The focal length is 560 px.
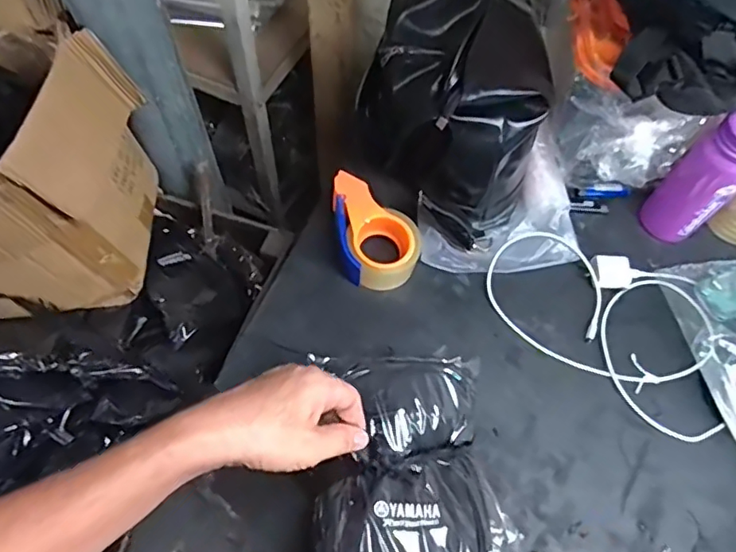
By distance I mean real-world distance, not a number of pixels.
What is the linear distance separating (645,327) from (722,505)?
223mm

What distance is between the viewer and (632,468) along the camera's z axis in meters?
0.661

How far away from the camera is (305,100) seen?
4.659ft

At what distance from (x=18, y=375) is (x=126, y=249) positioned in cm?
25.6

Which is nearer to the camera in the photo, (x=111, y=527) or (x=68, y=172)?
(x=111, y=527)

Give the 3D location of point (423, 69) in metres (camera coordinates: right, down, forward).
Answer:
(0.070, -0.258, 0.697)

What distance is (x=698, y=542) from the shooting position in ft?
2.068

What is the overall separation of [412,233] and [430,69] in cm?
20.3

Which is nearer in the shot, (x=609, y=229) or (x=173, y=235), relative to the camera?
(x=609, y=229)

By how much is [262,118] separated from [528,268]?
0.737m

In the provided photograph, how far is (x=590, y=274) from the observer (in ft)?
2.496

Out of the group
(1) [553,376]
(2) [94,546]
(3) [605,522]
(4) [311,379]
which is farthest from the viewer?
(1) [553,376]

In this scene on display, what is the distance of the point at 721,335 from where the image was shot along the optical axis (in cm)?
71.4

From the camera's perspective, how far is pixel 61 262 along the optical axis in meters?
0.722

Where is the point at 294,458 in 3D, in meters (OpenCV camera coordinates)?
(-0.054, 0.133, 0.407)

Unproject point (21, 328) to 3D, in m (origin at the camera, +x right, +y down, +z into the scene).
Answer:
(-0.529, 0.080, 0.851)

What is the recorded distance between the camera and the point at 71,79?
64.0 centimetres

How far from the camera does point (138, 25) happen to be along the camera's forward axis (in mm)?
679

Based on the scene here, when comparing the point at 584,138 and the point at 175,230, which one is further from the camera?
the point at 175,230

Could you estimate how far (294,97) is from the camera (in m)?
1.402

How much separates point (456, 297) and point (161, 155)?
523 millimetres

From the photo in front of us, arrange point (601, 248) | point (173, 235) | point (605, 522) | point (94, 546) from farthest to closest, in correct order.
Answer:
point (173, 235), point (601, 248), point (605, 522), point (94, 546)

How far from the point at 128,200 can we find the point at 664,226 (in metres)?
0.760
